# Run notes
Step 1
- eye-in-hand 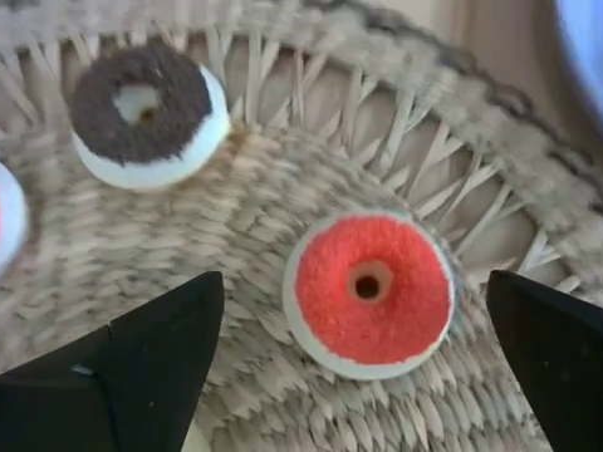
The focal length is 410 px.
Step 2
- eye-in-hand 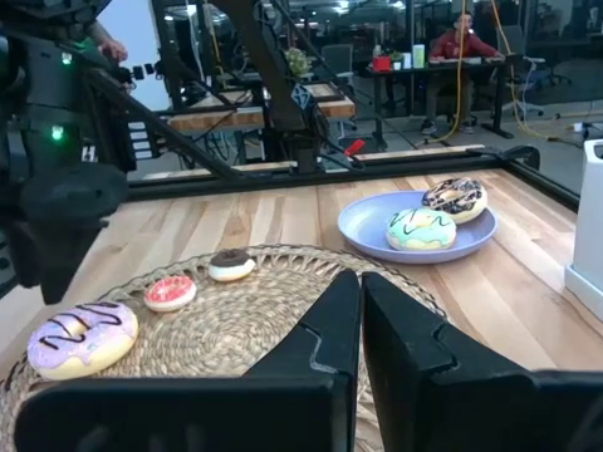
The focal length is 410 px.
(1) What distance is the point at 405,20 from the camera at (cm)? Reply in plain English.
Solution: It's about 332.5 centimetres away.
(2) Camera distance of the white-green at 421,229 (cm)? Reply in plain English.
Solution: 46.1 centimetres, roughly.
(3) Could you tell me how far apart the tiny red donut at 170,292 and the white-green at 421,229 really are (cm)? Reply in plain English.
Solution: I'd say 27.9 centimetres.
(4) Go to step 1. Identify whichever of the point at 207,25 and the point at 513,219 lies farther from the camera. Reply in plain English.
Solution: Probably the point at 207,25.
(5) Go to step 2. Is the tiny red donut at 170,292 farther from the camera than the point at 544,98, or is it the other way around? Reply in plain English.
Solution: The point at 544,98 is further.
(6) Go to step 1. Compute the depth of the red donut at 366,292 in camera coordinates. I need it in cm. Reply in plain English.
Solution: Estimated at 11.5 centimetres.
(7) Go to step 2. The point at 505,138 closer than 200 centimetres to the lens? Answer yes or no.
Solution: no
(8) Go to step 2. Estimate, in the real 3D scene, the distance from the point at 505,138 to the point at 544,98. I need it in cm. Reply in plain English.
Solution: That's roughly 64.6 centimetres.
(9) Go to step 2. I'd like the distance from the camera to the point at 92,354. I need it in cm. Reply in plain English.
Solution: Estimated at 32.9 centimetres.
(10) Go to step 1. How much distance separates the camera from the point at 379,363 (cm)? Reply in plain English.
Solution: Roughly 10.7 centimetres.
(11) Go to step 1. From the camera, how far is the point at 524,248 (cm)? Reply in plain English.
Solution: Around 13.4 centimetres.
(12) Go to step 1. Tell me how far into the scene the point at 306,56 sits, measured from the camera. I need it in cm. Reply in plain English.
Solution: The depth is 15.4 centimetres.
